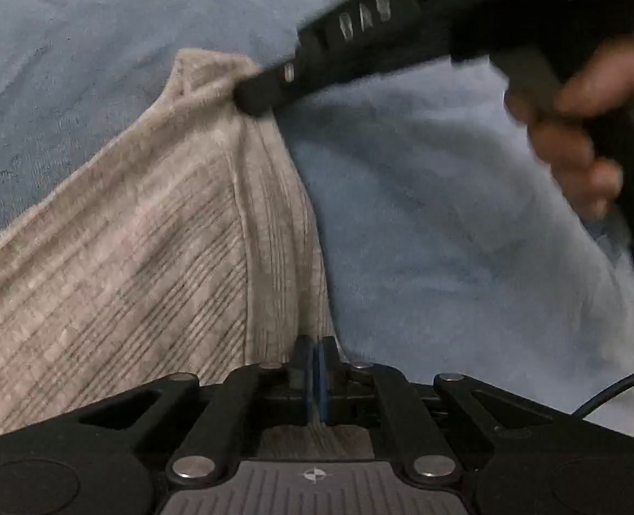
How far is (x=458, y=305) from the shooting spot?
0.596ft

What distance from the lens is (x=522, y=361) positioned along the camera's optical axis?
0.620 feet

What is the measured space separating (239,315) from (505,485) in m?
0.099

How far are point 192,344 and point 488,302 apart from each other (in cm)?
14.2

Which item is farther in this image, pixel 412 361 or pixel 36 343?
pixel 412 361

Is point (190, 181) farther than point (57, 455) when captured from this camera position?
Yes

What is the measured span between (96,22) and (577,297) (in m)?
0.324

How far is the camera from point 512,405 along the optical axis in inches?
3.13

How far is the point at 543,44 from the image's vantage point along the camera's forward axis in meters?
0.110

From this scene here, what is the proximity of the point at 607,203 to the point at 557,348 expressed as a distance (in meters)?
0.106

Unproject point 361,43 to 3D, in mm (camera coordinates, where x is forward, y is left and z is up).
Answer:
(120, -15, 70)

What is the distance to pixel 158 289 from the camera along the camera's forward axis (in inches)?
4.84

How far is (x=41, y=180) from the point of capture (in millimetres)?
128

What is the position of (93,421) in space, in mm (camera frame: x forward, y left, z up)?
(71, 47, -35)

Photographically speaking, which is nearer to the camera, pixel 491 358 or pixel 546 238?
pixel 491 358

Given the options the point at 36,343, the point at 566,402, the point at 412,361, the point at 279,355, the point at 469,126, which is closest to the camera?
the point at 36,343

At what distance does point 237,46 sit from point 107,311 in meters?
0.147

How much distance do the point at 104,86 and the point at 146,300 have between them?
0.335 feet

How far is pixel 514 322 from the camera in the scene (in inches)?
7.62

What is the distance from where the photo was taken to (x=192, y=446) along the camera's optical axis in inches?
2.56

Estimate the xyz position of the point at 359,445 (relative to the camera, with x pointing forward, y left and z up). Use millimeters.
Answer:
(143, -16, -71)

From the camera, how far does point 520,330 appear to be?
0.194 metres

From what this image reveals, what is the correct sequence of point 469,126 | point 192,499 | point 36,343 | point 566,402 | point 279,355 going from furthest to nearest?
point 469,126 → point 566,402 → point 279,355 → point 36,343 → point 192,499
